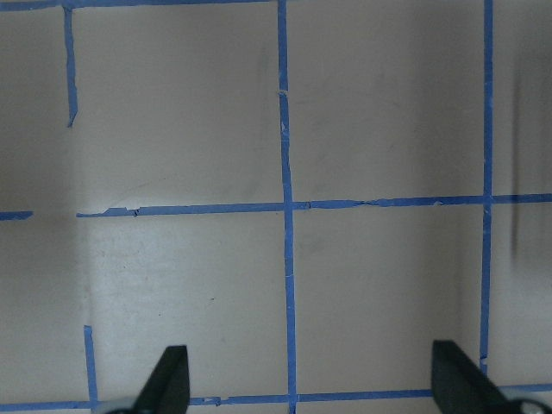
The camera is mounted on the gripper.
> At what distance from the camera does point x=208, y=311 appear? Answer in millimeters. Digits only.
485
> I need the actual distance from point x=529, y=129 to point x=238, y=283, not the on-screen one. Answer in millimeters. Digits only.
388
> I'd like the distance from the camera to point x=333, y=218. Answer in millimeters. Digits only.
476
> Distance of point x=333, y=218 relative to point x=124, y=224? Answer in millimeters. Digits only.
247
